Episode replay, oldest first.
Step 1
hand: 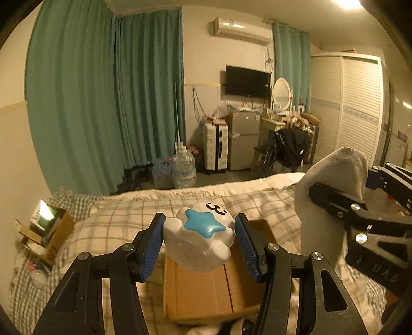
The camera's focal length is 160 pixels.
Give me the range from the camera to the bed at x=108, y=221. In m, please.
Close to 0.37 metres.
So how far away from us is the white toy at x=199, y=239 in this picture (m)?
Roughly 0.09 metres from the viewpoint.
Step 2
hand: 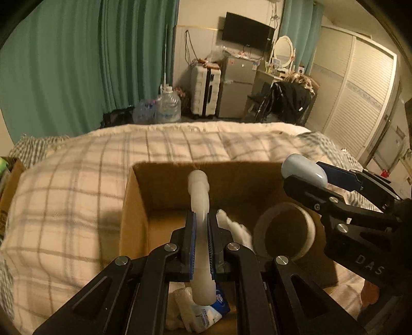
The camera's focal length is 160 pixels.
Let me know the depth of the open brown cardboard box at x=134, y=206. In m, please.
Estimated at 0.15 metres.
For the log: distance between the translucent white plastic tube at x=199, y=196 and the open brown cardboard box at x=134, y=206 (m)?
The distance is about 0.07 metres.
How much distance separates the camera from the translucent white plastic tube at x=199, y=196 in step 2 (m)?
Approximately 0.13 metres.
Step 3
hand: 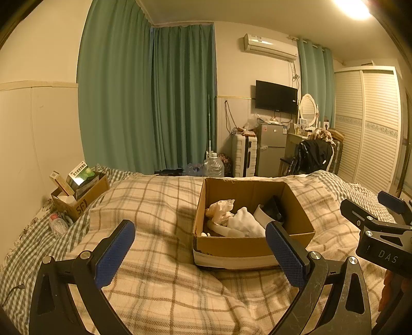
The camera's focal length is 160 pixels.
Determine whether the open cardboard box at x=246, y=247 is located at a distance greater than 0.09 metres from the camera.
yes
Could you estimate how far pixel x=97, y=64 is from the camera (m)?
Roughly 0.72 metres from the viewpoint.
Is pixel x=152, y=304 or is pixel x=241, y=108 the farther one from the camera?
It's pixel x=241, y=108.
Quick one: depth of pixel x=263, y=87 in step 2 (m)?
Estimated at 1.69 metres.
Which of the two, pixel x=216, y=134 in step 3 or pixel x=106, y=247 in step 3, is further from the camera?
I'd go with pixel x=216, y=134 in step 3.
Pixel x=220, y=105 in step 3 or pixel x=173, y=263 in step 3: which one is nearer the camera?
Pixel x=173, y=263 in step 3, by the look of it.
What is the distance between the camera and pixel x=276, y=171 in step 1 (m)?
1.53 metres or so.
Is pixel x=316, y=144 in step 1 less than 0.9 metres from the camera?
no
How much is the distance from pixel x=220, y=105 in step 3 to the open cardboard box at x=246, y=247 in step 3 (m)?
Best guess: 2.23 metres.
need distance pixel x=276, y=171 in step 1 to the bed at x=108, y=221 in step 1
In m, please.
Estimated: 1.58 metres.
